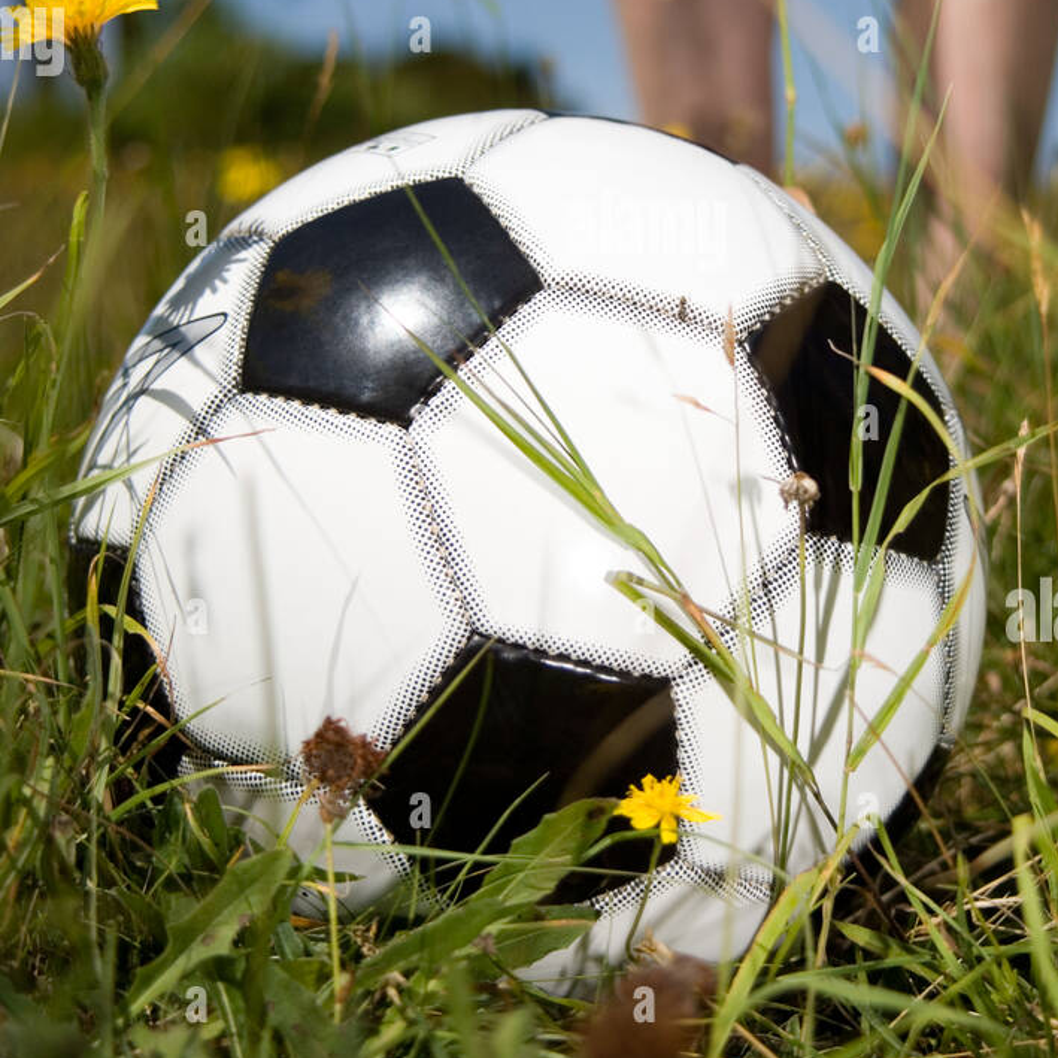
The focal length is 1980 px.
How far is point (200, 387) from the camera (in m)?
0.51
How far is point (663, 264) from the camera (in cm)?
50.3
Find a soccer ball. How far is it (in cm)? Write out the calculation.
Location: (546, 517)
Opposite edges: (129, 348), (969, 691)
Size in the image = √((969 − 129)² + (691 − 348)²) = 907 px
Actual size ≈ 22.1 cm
Depth = focal length × actual size ÷ size in the image = 1980 × 22.1 ÷ 907 = 48.2 cm
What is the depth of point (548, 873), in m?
0.45
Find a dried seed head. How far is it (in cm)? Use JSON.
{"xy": [646, 1028], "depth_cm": 33.2}
